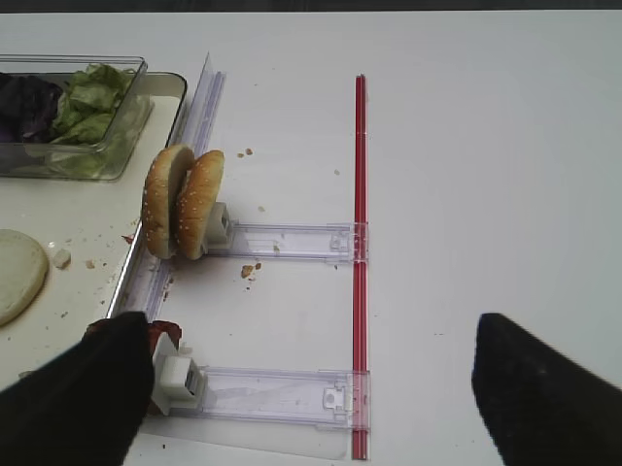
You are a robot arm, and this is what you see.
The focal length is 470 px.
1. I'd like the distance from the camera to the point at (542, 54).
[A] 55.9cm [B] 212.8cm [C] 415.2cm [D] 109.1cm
[A]
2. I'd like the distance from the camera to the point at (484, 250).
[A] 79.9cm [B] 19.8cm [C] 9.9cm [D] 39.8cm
[D]
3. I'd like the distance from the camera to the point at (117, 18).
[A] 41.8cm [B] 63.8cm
[B]
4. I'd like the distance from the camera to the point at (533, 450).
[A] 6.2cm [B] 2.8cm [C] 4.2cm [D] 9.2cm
[D]
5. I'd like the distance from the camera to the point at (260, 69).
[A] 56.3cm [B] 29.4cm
[A]
